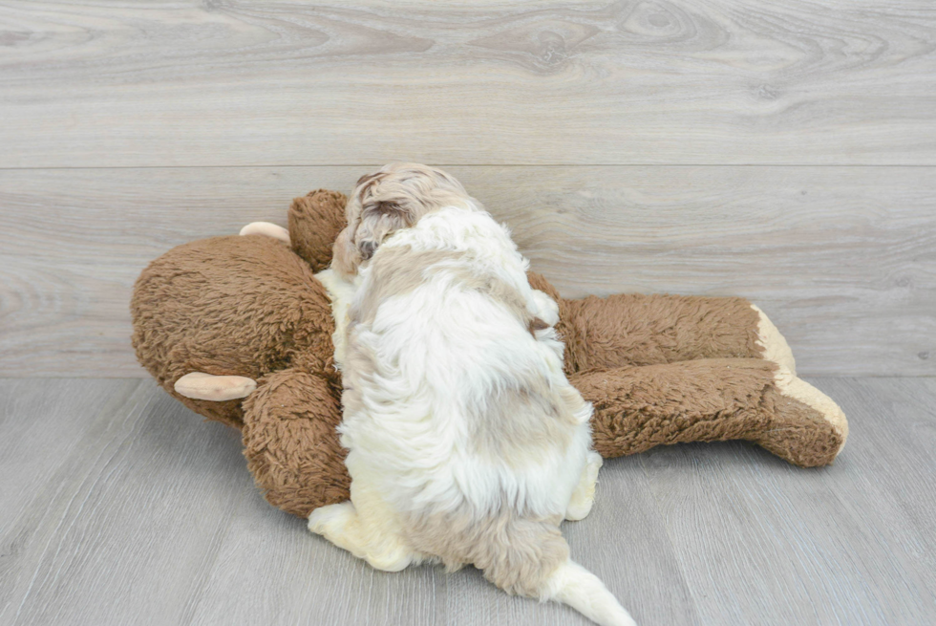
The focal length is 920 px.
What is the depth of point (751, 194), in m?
0.798
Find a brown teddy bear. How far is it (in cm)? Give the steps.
Pixel: (291, 379)
Edge pixels: (137, 334), (841, 414)
Size in pixels = sqrt((841 - 137)^2 + (414 - 334)^2) = 709 px
Real size: about 56.0 cm
Depth = focal length * real size / size in pixels = 920 * 56.0 / 709 = 72.7 cm
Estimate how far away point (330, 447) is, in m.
0.677
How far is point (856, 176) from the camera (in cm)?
79.5
